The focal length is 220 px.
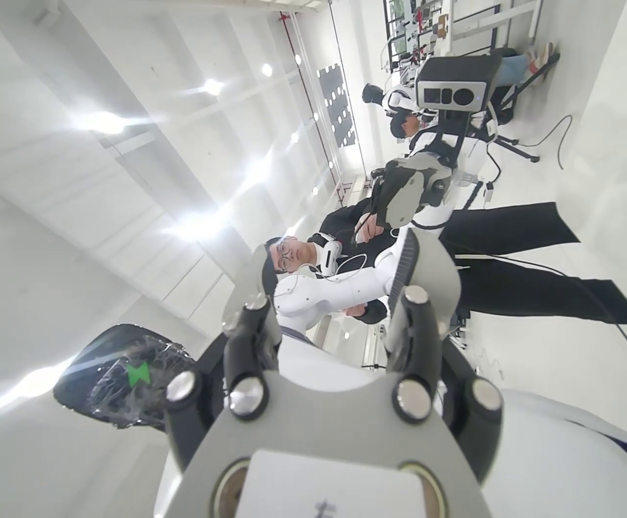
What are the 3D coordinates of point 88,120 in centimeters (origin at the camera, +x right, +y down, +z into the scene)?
(-340.8, -169.5, 304.1)

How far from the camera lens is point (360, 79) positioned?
587.9 centimetres

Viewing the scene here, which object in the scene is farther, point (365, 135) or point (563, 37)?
point (365, 135)

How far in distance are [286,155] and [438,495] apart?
6289 mm

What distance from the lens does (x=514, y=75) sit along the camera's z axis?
1.754m

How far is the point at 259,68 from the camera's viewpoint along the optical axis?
5090 millimetres

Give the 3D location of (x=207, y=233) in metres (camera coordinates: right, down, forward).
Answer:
(-2.478, -0.181, 4.316)

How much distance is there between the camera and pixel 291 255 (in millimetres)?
1032

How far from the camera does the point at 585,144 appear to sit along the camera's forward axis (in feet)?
1.112

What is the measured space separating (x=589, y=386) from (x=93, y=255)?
207.70 inches

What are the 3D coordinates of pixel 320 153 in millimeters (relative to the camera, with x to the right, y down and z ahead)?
(-375, -2844, 6966)

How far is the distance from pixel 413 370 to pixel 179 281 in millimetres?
4832

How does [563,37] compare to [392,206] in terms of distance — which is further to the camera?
[563,37]

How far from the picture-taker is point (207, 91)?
13.769 ft

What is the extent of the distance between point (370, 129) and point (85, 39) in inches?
228.51

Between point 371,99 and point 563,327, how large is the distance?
9.036 feet

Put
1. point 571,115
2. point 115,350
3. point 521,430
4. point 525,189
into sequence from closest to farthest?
point 521,430 < point 115,350 < point 571,115 < point 525,189

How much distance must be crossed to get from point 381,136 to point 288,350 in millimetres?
7200

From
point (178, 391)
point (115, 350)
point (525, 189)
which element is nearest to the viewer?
point (178, 391)

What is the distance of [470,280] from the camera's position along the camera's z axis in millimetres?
739

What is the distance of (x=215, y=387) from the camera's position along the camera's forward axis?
0.236 ft

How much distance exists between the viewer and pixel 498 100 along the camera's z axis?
1.952m

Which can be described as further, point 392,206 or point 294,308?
point 294,308
